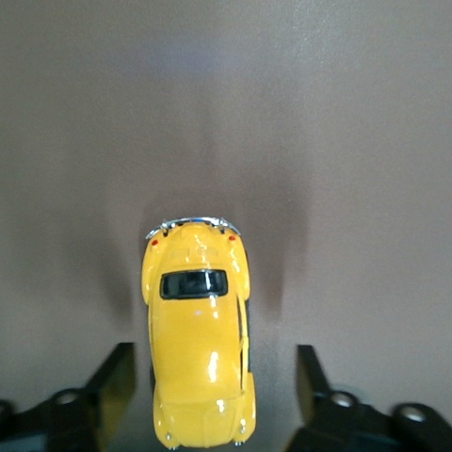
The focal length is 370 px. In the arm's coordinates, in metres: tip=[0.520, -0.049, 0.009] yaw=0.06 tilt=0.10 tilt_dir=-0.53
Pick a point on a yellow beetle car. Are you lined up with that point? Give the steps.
Yellow beetle car: pixel (195, 267)
Where the gripper would land: (218, 360)
Offset right in the picture ≈ -0.008 m
Offset up in the picture ≈ 0.049 m
Picture right, in the arm's axes = (cos(yaw), sin(yaw)) = (cos(0.06), sin(0.06)) = (0.998, 0.060)
Picture up, in the arm's axes = (-sin(yaw), cos(yaw)) = (-0.060, 0.998)
Move = offset right · picture right + offset up · picture up = -0.008 · (0.998, 0.060) + 0.049 · (-0.060, 0.998) = (-0.011, 0.048) m
Target = tip + move = (0.520, -0.049) + (-0.011, 0.048) = (0.509, -0.001) m
Length of the move = √((-0.011)² + 0.048²) = 0.049 m
Lined up (within 0.02 m)? 0.049 ≥ 0.02, so no
